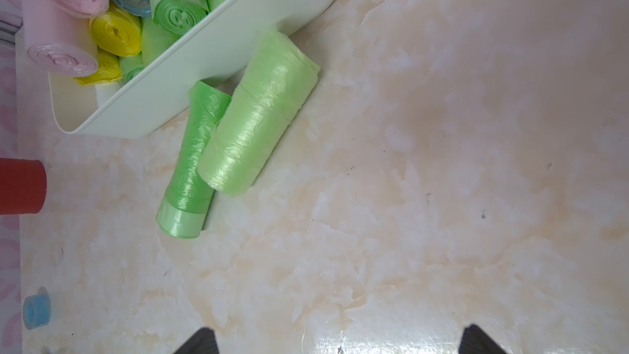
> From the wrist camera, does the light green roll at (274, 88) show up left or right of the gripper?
Left for the light green roll at (274, 88).
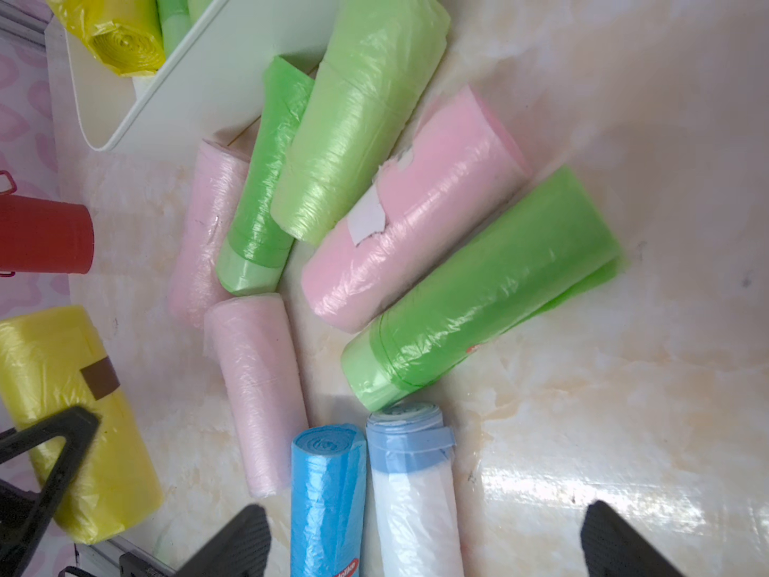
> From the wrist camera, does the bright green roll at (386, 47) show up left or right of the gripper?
Left for the bright green roll at (386, 47).
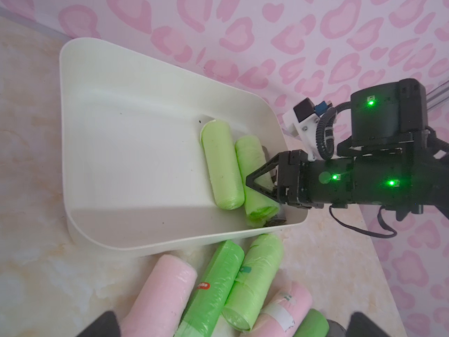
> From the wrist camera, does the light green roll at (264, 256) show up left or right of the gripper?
Right for the light green roll at (264, 256).
